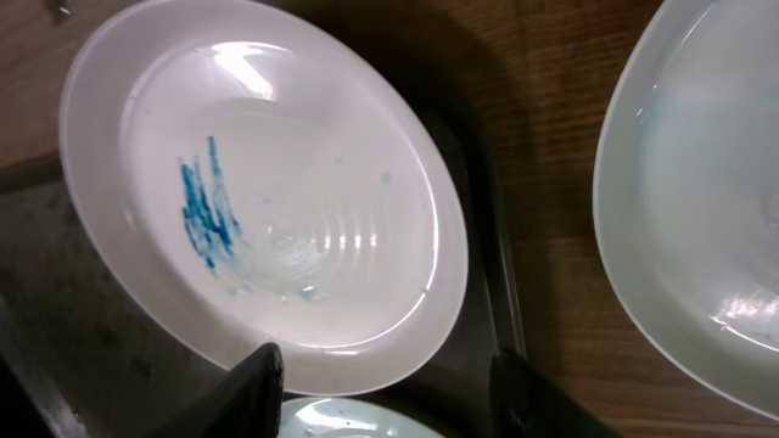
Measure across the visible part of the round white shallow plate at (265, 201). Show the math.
Real size: about 18.2 cm
Edge pixels: (99, 30), (428, 358)
Size in the image = sqrt((428 - 99)^2 + (358 - 30)^2) = 465 px
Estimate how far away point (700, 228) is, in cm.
14.1
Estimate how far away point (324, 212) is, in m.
0.175
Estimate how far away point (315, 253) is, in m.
0.186
